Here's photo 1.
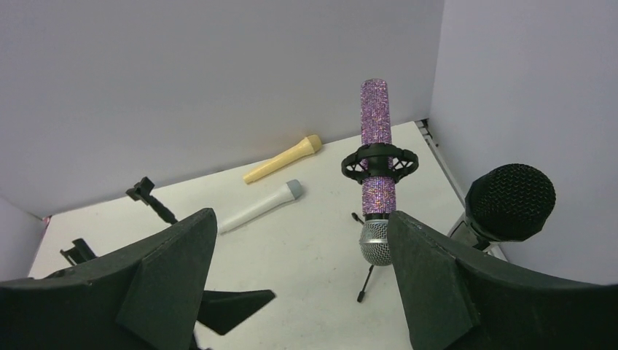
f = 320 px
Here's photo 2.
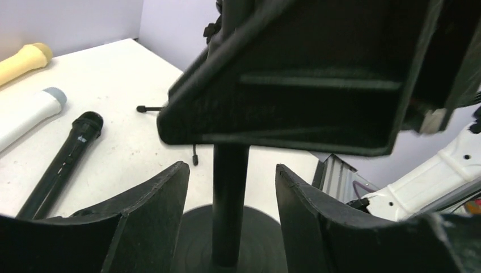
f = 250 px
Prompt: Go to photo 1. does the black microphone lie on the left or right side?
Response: right

